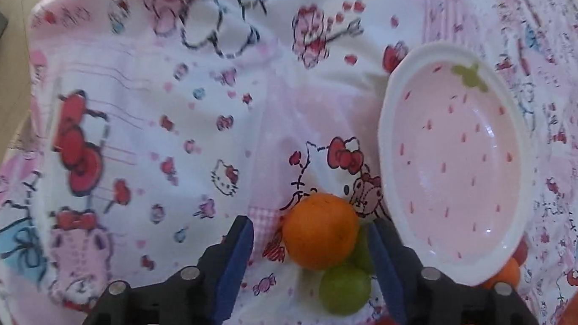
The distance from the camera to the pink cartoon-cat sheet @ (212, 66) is 5.6 in.
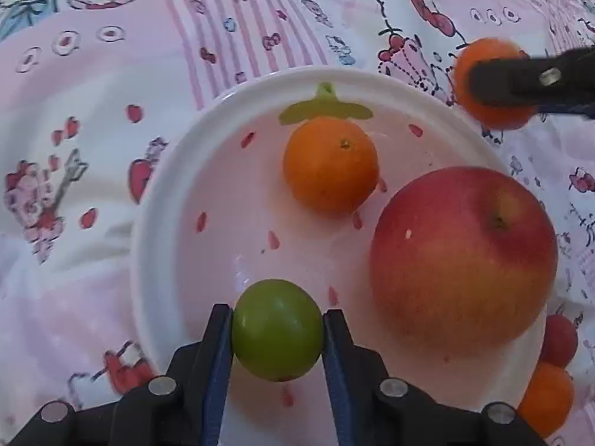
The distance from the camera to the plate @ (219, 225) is 6.2 in.
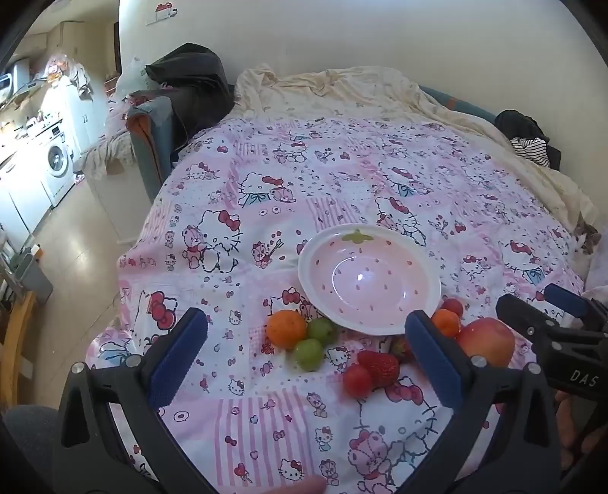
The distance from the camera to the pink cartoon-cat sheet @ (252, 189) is 17.5 in.
